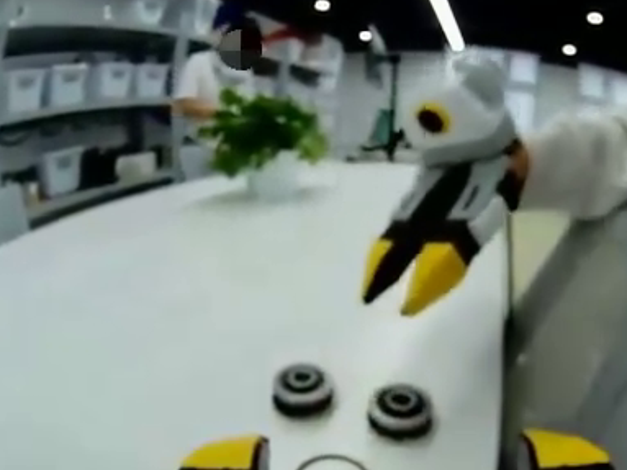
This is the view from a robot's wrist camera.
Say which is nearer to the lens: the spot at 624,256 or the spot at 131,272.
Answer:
Closer: the spot at 624,256
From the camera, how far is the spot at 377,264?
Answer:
It's roughly 238 millimetres from the lens.
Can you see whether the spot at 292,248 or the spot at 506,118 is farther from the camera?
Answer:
The spot at 292,248 is farther.
